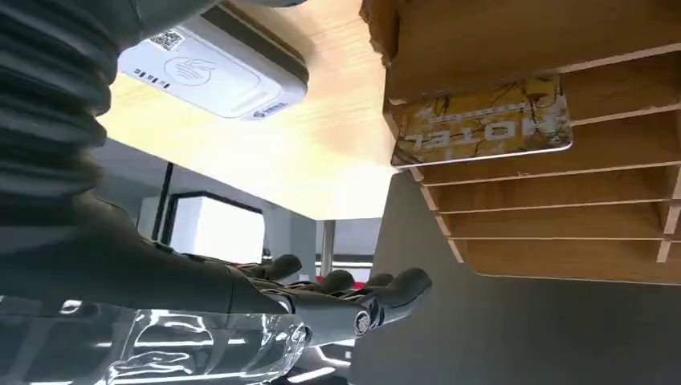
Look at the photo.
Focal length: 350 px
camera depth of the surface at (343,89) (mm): 274
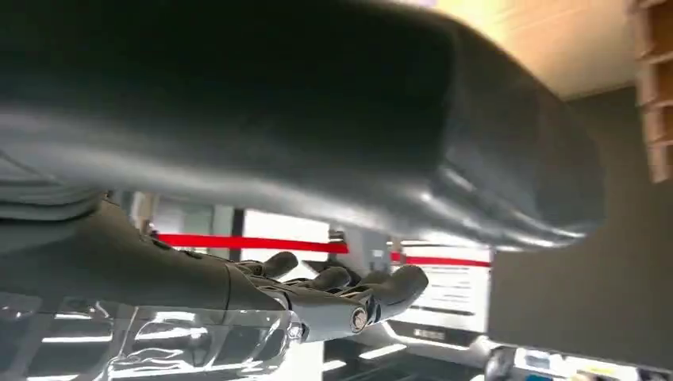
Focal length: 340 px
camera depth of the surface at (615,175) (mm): 280
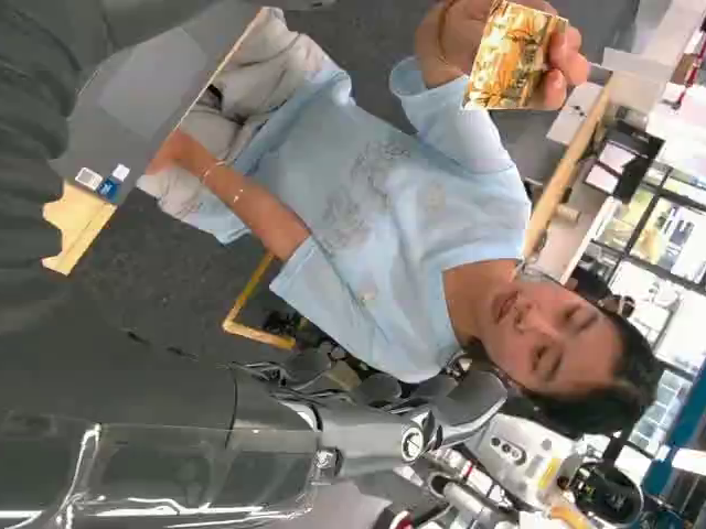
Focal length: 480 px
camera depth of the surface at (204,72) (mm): 568
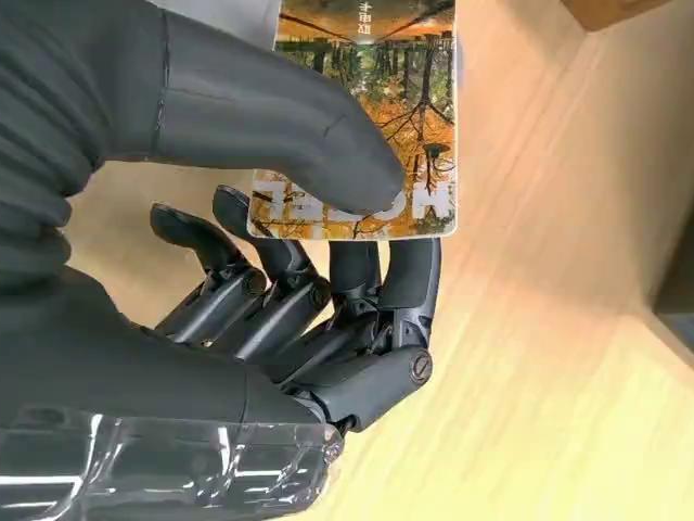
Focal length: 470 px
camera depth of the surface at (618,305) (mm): 292
